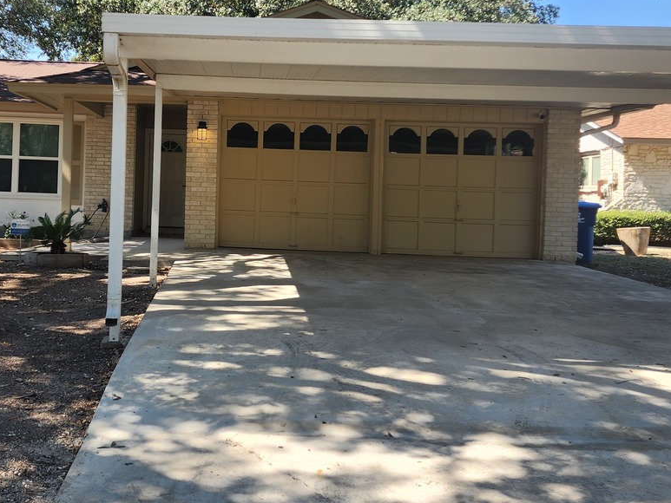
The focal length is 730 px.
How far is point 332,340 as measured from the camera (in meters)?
6.68

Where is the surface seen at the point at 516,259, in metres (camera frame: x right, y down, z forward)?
(3.20, 0.12, 13.59)

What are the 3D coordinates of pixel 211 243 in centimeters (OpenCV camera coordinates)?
(-221, -15, 1273)

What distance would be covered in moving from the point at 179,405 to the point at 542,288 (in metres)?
6.40

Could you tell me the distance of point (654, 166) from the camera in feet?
63.1

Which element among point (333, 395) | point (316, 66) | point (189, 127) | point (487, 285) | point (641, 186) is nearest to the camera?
point (333, 395)

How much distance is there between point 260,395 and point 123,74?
3.10 m

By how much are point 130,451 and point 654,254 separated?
48.3 ft

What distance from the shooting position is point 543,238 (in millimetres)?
13411

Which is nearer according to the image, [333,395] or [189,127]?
[333,395]

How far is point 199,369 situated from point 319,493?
2070mm

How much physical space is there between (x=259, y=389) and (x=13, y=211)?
37.9 ft

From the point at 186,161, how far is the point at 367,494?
399 inches

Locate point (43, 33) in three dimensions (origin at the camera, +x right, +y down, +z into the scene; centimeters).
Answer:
(-856, -641, 2008)

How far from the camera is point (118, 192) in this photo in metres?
6.33

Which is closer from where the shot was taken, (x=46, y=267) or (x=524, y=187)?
(x=46, y=267)

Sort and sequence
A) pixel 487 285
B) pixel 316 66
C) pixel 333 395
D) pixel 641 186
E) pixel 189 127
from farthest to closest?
1. pixel 641 186
2. pixel 189 127
3. pixel 487 285
4. pixel 316 66
5. pixel 333 395

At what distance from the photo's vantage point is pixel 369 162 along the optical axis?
1323 cm

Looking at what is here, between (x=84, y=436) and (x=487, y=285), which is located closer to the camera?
(x=84, y=436)

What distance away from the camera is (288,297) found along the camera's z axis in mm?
8581

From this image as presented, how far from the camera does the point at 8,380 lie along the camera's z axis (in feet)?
17.9

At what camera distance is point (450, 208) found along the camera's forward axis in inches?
532

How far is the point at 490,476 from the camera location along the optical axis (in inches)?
168
